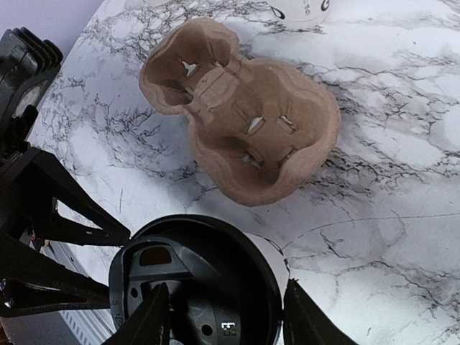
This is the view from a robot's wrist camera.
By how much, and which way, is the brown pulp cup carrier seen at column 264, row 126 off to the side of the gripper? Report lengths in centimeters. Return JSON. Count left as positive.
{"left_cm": -3.5}
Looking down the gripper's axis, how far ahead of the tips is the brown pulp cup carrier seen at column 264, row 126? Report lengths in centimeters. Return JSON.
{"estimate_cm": 15.2}
